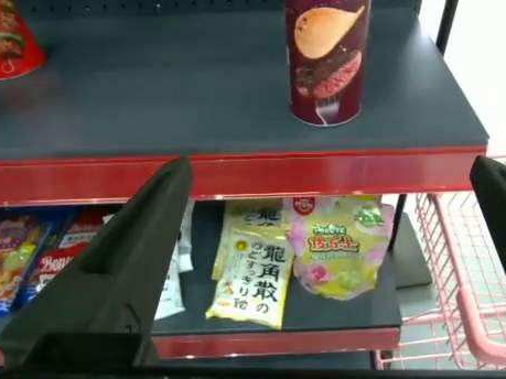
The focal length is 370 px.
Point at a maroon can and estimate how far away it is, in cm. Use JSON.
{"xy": [329, 9], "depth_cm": 24.4}
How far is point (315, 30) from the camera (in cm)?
25.4
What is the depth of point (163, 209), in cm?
9.7
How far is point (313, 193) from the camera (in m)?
0.313
